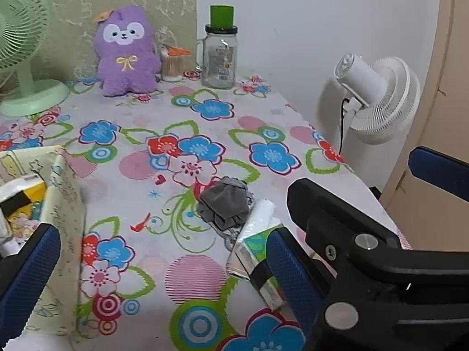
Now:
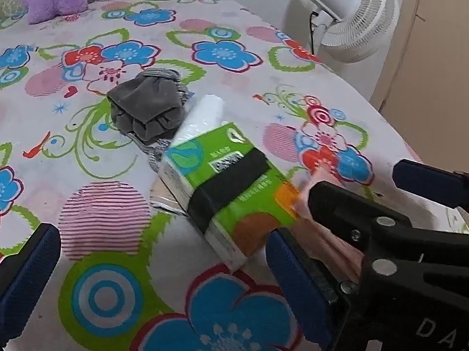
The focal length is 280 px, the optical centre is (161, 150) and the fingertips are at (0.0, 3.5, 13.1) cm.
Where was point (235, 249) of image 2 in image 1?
[277, 296]
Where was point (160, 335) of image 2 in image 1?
[231, 347]
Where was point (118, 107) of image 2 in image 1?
[207, 205]
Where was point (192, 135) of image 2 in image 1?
[257, 230]
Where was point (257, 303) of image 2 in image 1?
[285, 330]
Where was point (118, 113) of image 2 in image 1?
[206, 209]
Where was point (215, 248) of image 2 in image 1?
[265, 298]
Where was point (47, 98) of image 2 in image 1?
[141, 182]
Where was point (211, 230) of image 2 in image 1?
[265, 287]
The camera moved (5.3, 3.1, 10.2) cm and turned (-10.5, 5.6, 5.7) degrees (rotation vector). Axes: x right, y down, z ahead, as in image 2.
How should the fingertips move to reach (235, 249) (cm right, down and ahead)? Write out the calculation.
Same point in image 1: (277, 296)
Lens distortion: too large to triangulate
Depth by eye: about 12.3 cm
Right of the camera: about 3.5 cm
Down from the camera: about 4.7 cm
From the fingertips = (right, down, depth) - fingertips = (3.5, 4.7, 12.3) - (0.0, 3.5, 13.1) = (3.5, 1.2, -0.8) cm
Would the fingertips close on that exact spot? maybe
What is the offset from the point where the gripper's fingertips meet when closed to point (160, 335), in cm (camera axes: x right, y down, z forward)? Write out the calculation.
Same point in image 1: (231, 347)
Lens distortion: too large to triangulate
Depth by eye: about 11.2 cm
Right of the camera: about 0.0 cm
Down from the camera: about 8.8 cm
From the fingertips = (right, down, depth) - fingertips = (0.0, 8.8, 11.2) - (0.0, 3.5, 13.1) = (0.0, 5.3, -1.9) cm
Would the fingertips close on that exact spot? no
